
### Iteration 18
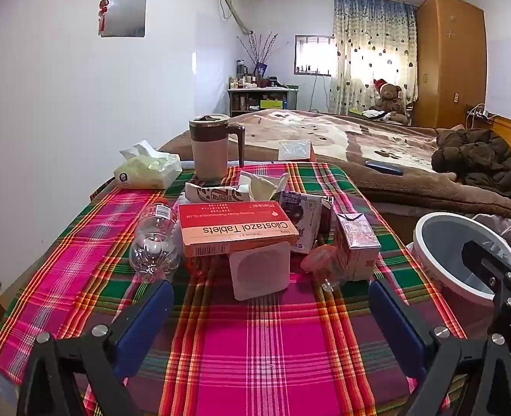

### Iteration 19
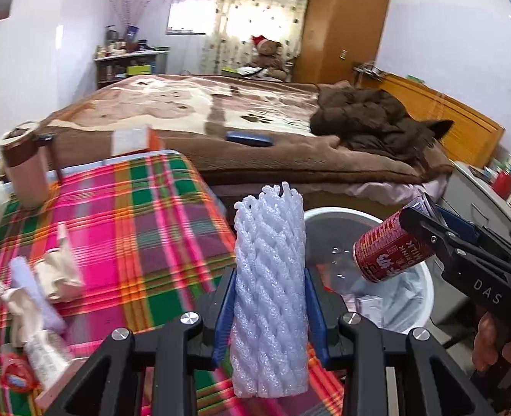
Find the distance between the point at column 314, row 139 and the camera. 0.811 meters
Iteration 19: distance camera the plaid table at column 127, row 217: 0.299 meters
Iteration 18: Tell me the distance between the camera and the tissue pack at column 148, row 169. 0.452 meters
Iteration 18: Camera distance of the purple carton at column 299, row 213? 0.277 meters
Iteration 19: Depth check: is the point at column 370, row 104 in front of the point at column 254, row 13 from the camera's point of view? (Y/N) Y
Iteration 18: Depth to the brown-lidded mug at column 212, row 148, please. 0.473 meters
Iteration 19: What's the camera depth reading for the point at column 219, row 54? 2.155 meters
